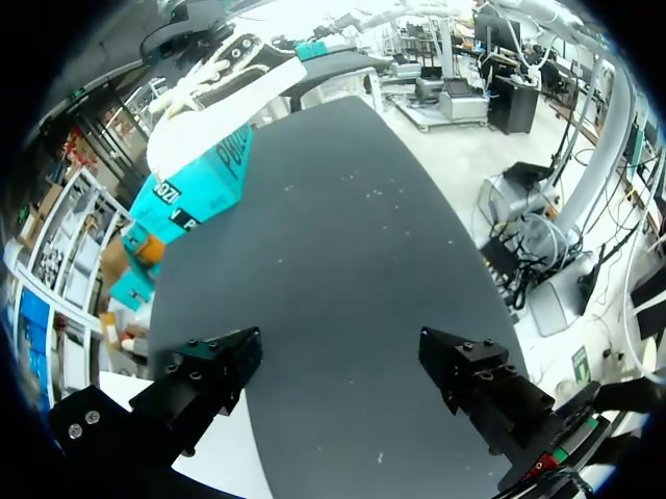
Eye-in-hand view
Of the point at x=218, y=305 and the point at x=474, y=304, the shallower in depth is the point at x=474, y=304.
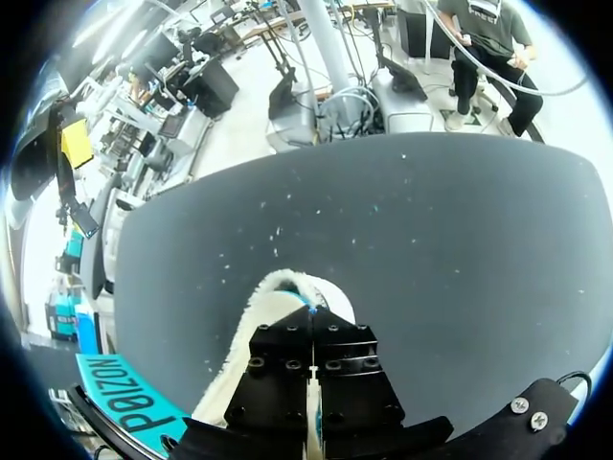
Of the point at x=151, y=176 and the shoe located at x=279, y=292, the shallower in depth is the shoe located at x=279, y=292.
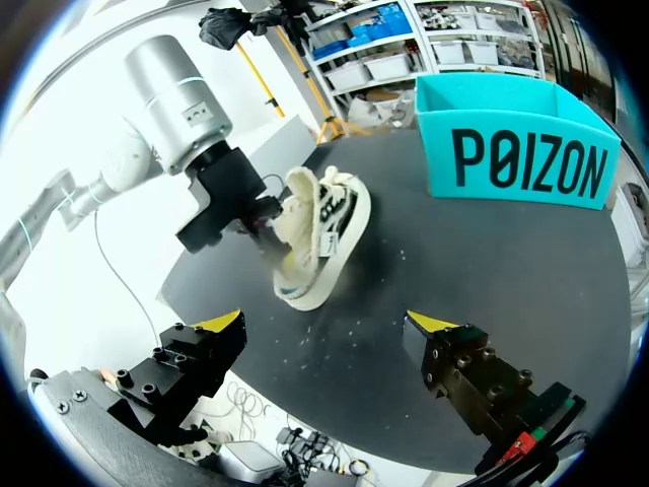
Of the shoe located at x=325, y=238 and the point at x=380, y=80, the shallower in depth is the shoe located at x=325, y=238.
